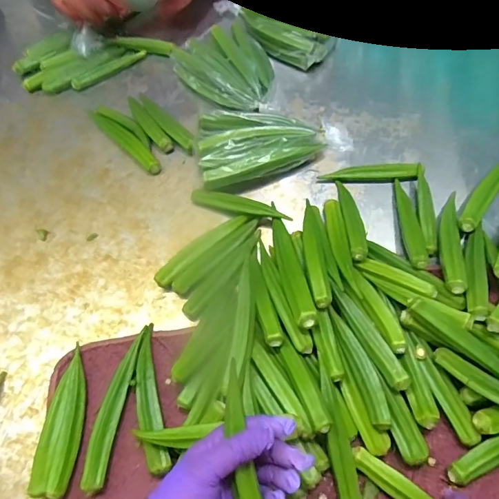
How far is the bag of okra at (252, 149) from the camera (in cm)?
56.8
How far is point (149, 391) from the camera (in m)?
0.433
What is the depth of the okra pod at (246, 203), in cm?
53.1
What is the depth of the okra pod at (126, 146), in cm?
61.1
